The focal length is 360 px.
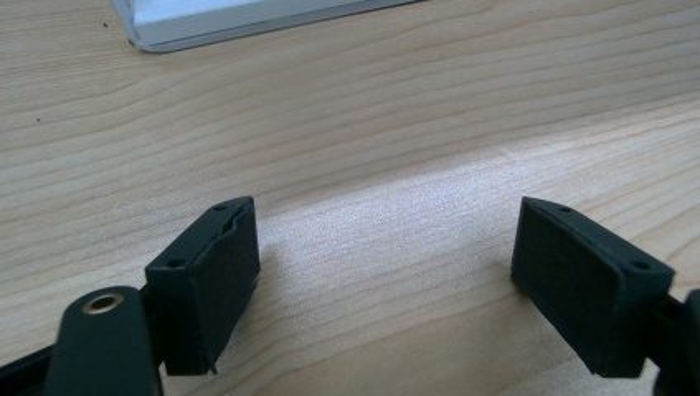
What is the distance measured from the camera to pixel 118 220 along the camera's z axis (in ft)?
0.370

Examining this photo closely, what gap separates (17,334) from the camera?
96mm

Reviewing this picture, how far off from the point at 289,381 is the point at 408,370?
3.0cm

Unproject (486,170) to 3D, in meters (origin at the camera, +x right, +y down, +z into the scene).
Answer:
(0.046, -0.009, 0.121)

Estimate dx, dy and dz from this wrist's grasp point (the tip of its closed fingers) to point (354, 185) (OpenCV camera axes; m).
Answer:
(-0.008, -0.012, 0.005)

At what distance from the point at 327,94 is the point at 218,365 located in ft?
0.323

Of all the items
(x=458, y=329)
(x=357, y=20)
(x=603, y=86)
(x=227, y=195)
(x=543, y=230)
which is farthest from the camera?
(x=357, y=20)

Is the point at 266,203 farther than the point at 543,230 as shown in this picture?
Yes

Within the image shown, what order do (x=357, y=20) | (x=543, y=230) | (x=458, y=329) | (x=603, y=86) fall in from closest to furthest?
(x=543, y=230), (x=458, y=329), (x=603, y=86), (x=357, y=20)

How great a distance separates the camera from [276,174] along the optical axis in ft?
0.397

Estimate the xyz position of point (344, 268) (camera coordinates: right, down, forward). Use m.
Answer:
(-0.002, 0.020, 0.105)

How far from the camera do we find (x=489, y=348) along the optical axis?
0.309 ft

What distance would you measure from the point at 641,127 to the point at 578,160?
0.102ft

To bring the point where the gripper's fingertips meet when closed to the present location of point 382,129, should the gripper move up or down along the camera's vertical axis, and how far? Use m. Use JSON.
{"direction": "up", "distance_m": 0.032}

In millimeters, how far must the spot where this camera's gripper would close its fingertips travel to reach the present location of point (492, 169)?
43

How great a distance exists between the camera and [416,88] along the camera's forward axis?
0.458ft

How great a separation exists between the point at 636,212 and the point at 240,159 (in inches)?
5.16

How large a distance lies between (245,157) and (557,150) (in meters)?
0.109

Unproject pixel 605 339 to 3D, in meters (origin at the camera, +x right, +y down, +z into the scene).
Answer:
(0.043, 0.024, 0.060)

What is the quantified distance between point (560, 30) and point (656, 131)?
5.9 centimetres

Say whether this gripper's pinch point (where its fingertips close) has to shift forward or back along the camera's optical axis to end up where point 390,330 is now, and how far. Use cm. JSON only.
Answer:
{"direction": "back", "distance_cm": 1.7}

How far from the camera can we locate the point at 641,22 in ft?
0.521

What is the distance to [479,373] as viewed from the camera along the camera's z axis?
91 millimetres

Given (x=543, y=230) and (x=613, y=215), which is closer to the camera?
(x=543, y=230)

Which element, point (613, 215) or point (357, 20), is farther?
point (357, 20)

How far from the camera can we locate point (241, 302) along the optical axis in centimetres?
8.1

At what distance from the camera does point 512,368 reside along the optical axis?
0.301ft
